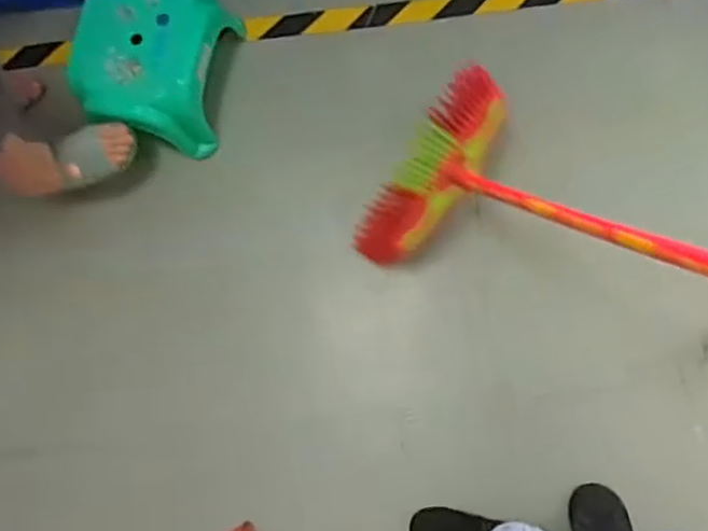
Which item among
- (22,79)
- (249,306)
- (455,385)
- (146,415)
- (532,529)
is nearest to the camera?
(532,529)

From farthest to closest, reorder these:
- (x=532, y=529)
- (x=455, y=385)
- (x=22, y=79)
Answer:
(x=22, y=79) > (x=455, y=385) > (x=532, y=529)

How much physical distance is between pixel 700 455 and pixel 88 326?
114.2 centimetres

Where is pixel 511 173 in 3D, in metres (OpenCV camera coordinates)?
(0.315, -0.182, 1.361)

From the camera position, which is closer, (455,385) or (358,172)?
(455,385)

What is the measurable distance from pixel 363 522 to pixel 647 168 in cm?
83.7

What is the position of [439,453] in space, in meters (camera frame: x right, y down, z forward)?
(0.142, 0.309, 1.132)

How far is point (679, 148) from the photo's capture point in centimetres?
127.6

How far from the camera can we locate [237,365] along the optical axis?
5.251ft

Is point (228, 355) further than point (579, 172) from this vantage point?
Yes

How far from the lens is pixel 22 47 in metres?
1.362

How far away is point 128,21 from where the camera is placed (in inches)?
45.53

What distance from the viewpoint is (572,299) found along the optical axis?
115.5 centimetres

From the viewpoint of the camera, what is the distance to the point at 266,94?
4.620 ft

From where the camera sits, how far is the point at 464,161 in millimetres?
1038

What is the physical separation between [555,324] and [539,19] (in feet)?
1.864

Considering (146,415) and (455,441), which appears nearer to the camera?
(455,441)

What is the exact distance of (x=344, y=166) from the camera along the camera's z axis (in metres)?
1.500

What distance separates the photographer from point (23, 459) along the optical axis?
1206mm

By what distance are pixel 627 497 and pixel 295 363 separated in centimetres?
81.7

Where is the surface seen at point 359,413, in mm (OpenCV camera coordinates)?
(11, 245, 1159)

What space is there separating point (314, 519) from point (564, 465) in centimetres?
41.8

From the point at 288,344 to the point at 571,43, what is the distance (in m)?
0.897
